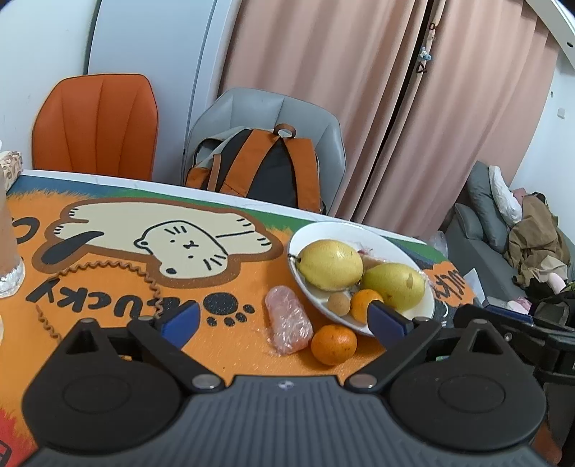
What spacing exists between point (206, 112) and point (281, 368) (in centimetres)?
72.2

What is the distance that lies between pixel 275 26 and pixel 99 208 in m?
1.294

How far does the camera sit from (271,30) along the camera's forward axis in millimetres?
1065

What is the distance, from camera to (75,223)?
0.288m

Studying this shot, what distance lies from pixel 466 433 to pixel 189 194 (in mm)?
456

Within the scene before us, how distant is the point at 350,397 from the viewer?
54 millimetres

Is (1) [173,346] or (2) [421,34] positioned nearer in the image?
(1) [173,346]

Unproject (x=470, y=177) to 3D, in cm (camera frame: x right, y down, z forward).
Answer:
(147.6, -49.3, 170.5)

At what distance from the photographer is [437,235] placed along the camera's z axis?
1852 mm

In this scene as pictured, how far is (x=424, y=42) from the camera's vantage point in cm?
107.7

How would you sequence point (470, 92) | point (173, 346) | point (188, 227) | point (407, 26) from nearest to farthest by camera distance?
point (173, 346)
point (188, 227)
point (407, 26)
point (470, 92)

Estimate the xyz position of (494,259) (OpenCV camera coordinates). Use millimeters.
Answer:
(1470, 141, 1445)

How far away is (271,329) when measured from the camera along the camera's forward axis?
257 mm

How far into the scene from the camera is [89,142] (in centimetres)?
70.7

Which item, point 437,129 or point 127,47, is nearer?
point 127,47

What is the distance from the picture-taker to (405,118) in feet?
4.418

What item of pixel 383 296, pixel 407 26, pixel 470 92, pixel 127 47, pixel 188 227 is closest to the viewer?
pixel 383 296

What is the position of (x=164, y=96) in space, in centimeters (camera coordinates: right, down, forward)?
(-44.2, -52.7, 80.8)

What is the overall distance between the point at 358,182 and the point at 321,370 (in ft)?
4.905

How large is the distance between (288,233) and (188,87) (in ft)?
2.501

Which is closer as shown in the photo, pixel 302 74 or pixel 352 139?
pixel 302 74

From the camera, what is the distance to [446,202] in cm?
178.7

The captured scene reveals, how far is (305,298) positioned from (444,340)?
0.768ft
